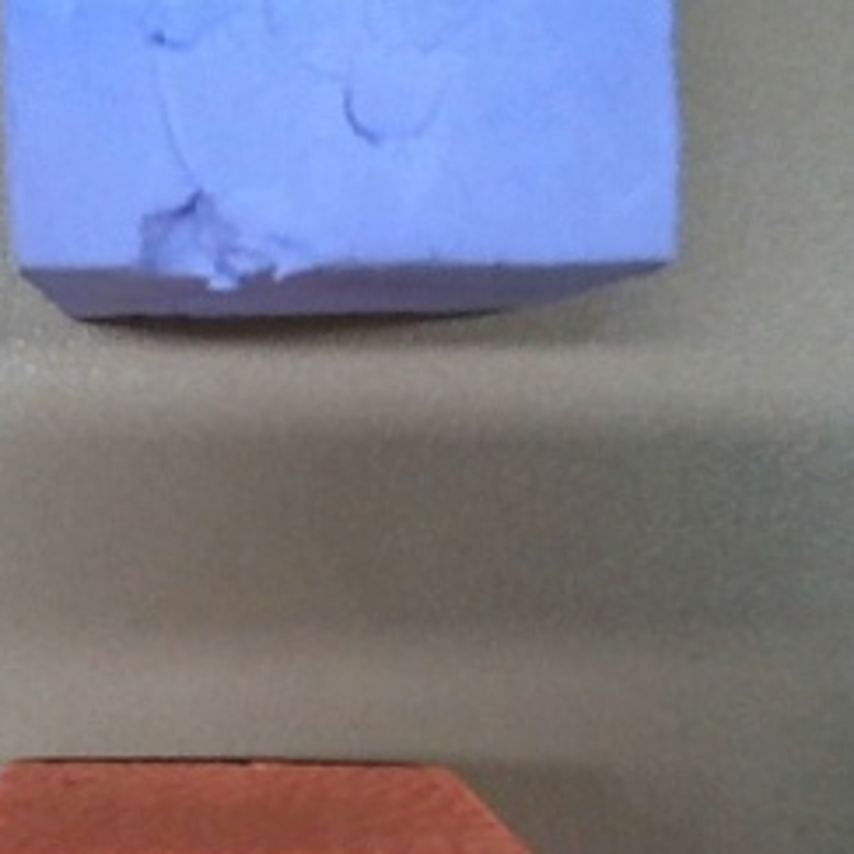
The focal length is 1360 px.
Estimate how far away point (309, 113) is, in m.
0.122
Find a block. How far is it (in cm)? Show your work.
Location: (337, 57)
Endpoints: (5, 33), (669, 17)
Size in pixels = sqrt((669 - 5)^2 + (33 - 17)^2) = 664 px
Physical size: about 6.0 cm
Distance from the camera = focal length * physical size / size in pixels = 1360 * 6.0 / 664 = 12.3 cm
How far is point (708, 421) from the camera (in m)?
0.187
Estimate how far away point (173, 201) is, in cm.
12.2
